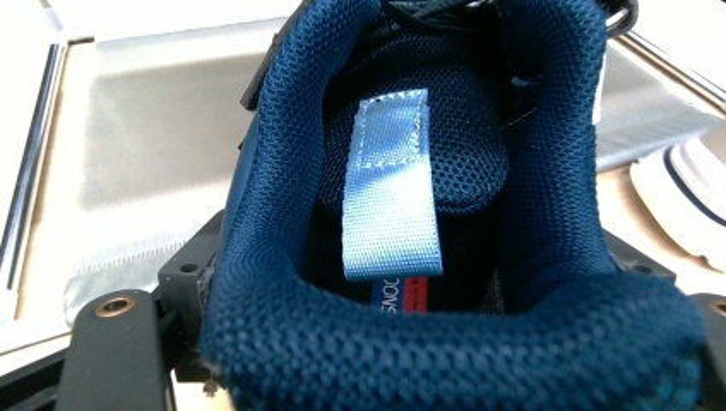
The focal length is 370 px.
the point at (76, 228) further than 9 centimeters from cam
yes
